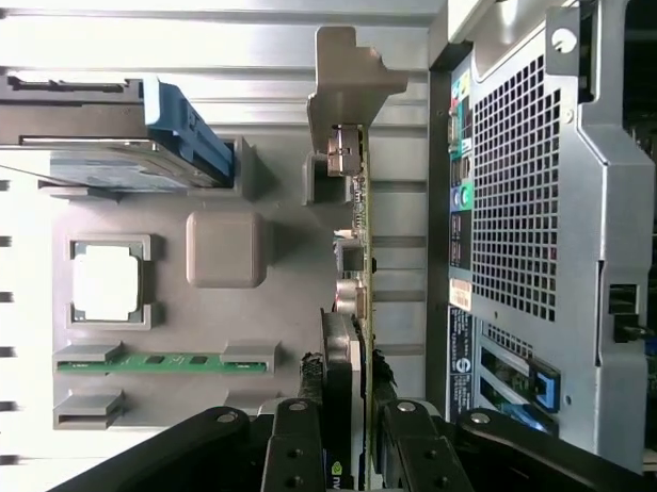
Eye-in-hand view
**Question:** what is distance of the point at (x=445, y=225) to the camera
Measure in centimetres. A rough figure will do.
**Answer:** 29 centimetres

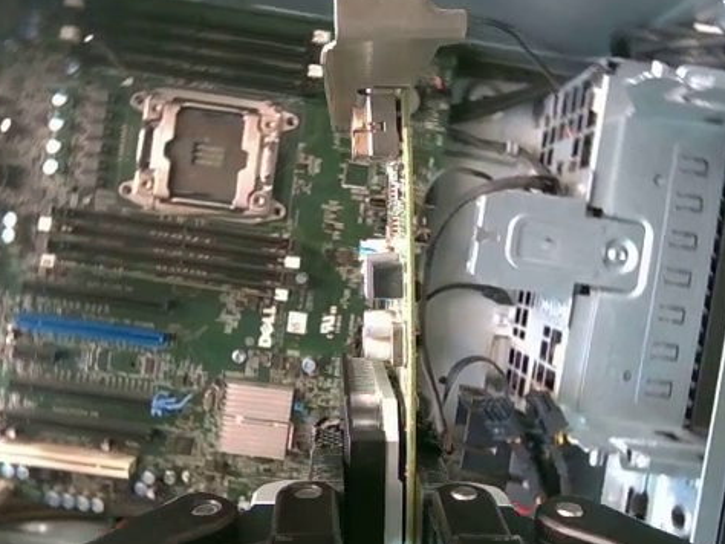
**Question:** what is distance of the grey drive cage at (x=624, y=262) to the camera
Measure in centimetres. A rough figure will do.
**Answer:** 30 centimetres

